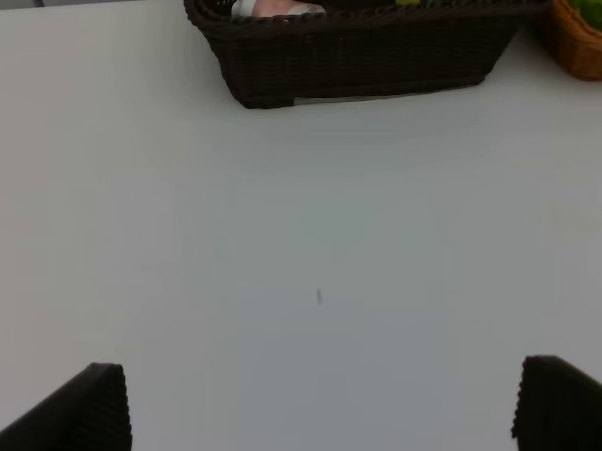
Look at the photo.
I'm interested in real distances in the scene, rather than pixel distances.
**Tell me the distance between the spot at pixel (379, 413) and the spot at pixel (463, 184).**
approx 205 mm

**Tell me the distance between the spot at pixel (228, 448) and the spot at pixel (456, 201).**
approx 250 mm

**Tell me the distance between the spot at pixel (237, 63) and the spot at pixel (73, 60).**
approx 177 mm

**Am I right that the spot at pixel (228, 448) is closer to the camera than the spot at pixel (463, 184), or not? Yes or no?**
Yes.

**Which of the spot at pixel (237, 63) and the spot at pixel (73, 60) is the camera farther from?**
That's the spot at pixel (73, 60).

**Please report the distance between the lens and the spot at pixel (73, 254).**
418 mm from the camera.

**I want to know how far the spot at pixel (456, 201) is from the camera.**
About 466 mm.

